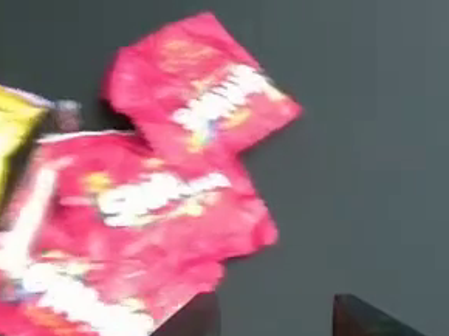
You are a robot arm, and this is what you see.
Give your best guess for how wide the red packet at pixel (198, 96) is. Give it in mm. 71 mm.
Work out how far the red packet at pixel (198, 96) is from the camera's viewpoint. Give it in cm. 23.1 cm.
